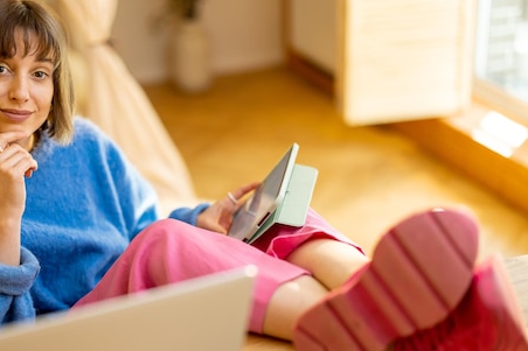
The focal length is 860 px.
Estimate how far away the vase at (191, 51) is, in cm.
365.0
